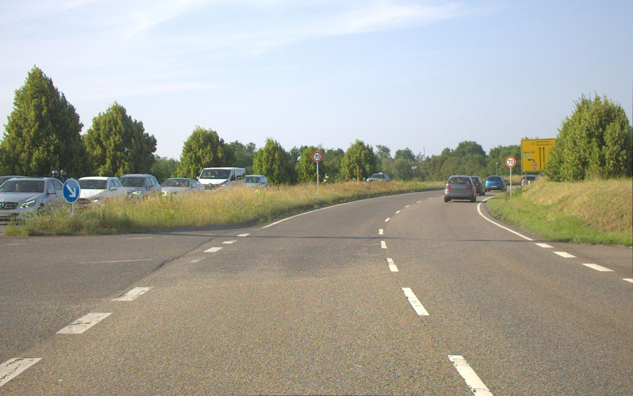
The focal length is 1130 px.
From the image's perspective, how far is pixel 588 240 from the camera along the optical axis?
27.4 m

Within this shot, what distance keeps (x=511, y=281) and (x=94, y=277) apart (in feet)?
20.4

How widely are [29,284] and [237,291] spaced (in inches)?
116

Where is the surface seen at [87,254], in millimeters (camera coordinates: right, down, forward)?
(-4327, 1144, 21578)

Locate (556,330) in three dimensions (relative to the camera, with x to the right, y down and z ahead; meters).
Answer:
(2.49, 1.39, 11.63)

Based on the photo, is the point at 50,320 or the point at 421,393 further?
the point at 50,320

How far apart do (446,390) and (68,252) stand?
14971 mm

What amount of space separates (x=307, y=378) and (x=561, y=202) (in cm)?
3541

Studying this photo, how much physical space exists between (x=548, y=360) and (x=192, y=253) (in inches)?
523

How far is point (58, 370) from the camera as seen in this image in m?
8.84

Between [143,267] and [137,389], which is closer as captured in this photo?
[137,389]

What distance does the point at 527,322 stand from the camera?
12.1 meters

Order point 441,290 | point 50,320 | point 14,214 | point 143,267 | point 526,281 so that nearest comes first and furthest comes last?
point 50,320, point 441,290, point 526,281, point 143,267, point 14,214

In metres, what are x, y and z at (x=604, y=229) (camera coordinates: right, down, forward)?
(7.35, 0.90, 28.60)

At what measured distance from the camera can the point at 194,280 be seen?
16272mm

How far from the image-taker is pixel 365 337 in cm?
1083

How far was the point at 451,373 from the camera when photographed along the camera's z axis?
8854mm

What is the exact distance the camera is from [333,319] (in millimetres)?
12155

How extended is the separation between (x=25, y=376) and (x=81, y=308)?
4.28 m

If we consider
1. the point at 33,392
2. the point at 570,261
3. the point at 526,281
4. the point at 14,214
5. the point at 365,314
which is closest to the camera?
the point at 33,392

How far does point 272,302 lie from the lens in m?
13.6

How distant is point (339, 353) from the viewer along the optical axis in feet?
32.2

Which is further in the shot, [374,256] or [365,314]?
[374,256]
